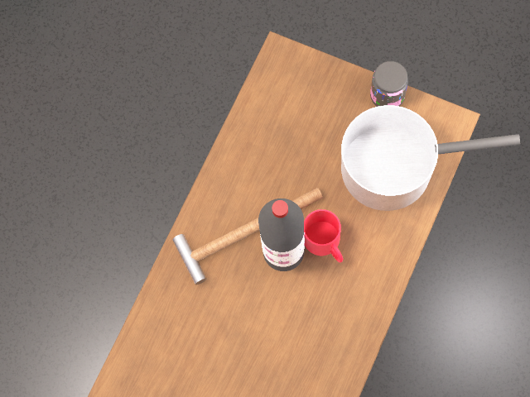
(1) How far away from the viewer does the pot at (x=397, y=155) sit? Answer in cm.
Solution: 239
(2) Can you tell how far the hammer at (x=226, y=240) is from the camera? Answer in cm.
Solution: 232
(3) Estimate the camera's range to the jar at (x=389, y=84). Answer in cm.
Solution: 233
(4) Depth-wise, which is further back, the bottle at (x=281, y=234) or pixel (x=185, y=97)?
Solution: pixel (x=185, y=97)
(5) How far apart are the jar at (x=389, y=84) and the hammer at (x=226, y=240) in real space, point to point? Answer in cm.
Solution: 48
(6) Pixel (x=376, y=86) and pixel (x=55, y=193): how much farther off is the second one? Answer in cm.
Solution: 77
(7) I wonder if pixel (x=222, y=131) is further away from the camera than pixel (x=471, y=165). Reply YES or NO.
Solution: NO
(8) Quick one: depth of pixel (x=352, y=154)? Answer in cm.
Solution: 239
